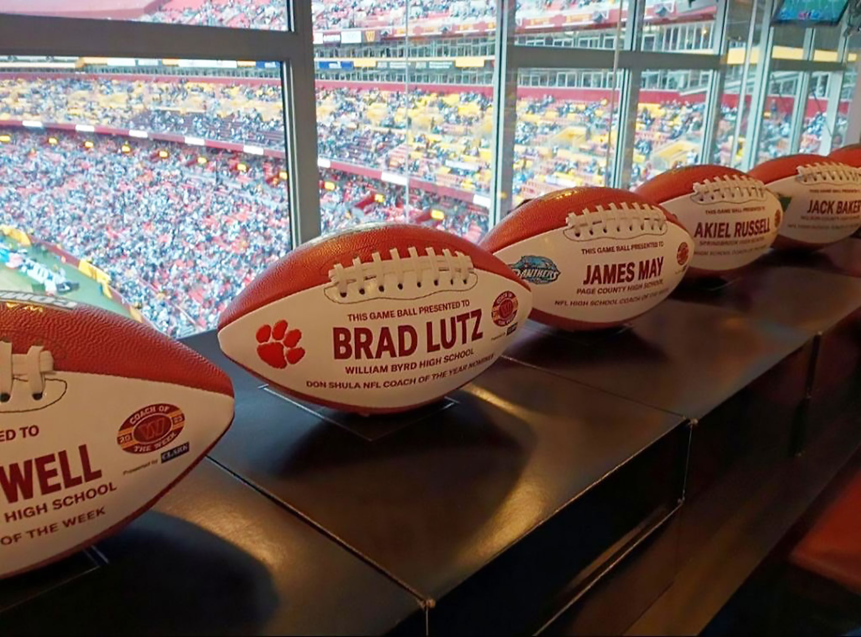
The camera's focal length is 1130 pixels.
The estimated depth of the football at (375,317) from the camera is 94.0 centimetres.
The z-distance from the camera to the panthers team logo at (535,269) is 113.7 centimetres.
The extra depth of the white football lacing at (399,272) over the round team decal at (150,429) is 14.6 centimetres.
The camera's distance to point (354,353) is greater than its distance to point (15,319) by 15.2 centimetres.
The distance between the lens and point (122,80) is 137.3 centimetres.
